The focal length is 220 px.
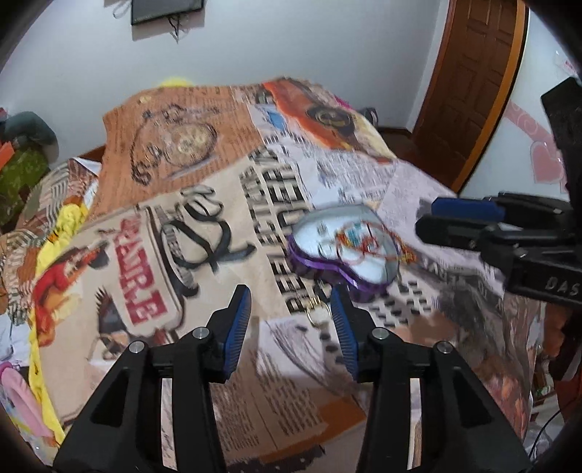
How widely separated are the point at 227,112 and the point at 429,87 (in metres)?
1.987

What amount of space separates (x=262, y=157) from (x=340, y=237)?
0.659 feet

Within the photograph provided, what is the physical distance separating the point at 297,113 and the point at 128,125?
18.73 inches

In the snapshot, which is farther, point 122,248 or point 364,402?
point 122,248

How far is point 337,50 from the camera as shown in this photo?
1107mm

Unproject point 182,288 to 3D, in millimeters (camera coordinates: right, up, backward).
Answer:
(-106, -52, -193)

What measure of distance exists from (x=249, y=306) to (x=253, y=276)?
0.070 m

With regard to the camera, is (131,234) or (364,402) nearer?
(364,402)

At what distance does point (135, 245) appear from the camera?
196mm

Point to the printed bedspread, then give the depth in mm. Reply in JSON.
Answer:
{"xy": [204, 189], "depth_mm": 294}

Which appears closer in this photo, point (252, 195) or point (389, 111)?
point (252, 195)

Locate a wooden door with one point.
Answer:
[469, 84]

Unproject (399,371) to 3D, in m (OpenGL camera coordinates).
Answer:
(0.034, -0.044, -0.055)

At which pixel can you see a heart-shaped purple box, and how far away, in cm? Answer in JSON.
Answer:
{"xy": [342, 251], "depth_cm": 19.2}

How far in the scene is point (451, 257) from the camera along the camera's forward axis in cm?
21.9

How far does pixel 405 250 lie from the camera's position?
0.600 feet

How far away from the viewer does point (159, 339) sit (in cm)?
14.9

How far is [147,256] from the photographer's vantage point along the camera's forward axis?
0.190m

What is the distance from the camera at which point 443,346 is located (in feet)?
0.206

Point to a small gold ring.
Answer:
(317, 312)

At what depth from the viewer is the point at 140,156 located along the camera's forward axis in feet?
1.270
